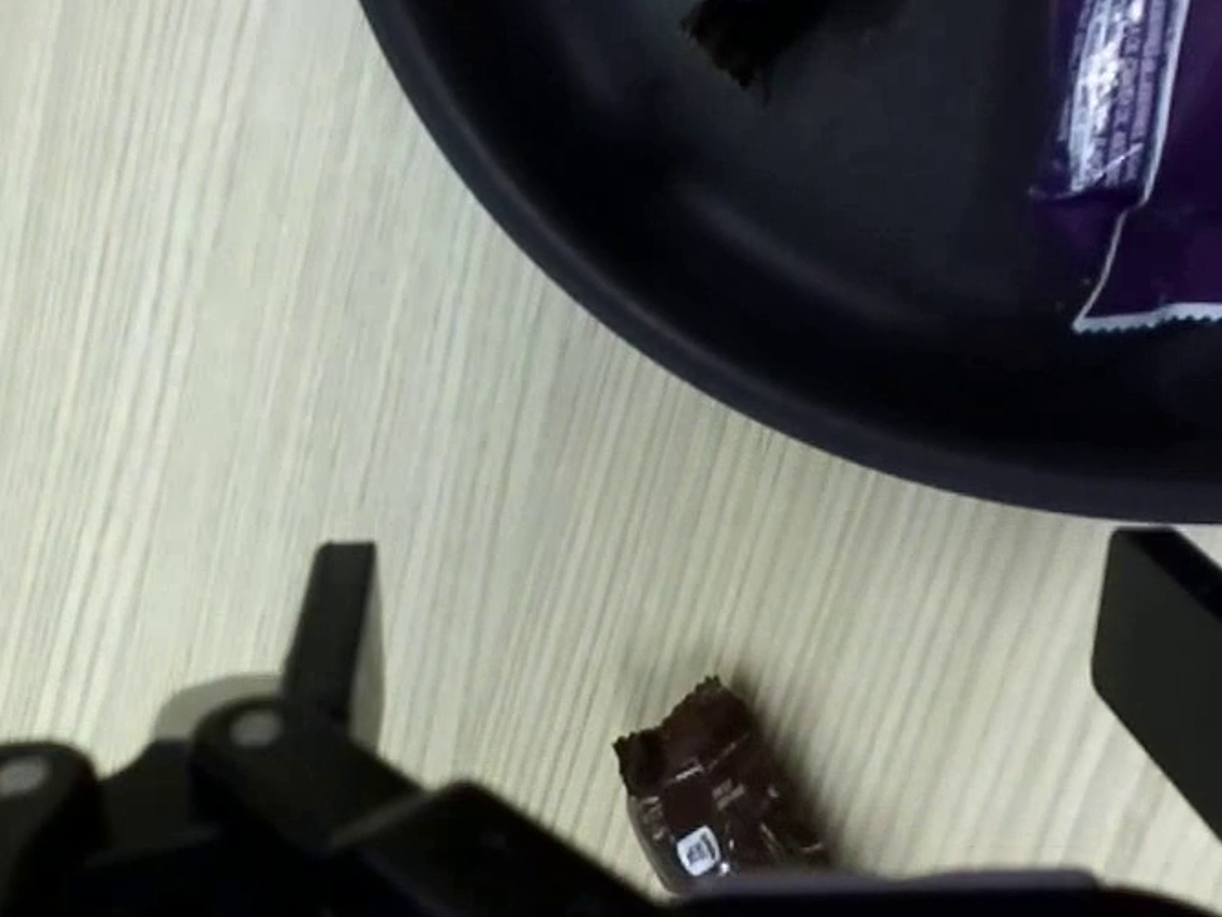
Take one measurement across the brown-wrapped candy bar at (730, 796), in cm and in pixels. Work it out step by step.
Real span: about 3.4 cm
Opposite edges: (642, 847), (787, 764)
Apparent span = sqrt((787 - 642)^2 + (847 - 764)^2) = 167 px
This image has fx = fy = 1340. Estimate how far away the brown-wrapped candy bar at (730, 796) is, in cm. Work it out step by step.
Depth = focal length * real span / apparent span = 1340 * 3.4 / 167 = 27.3 cm
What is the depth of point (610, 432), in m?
0.28
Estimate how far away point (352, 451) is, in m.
0.30
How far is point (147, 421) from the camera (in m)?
0.32
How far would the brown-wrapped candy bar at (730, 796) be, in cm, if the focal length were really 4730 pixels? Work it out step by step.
Depth = focal length * real span / apparent span = 4730 * 3.4 / 167 = 96.3 cm
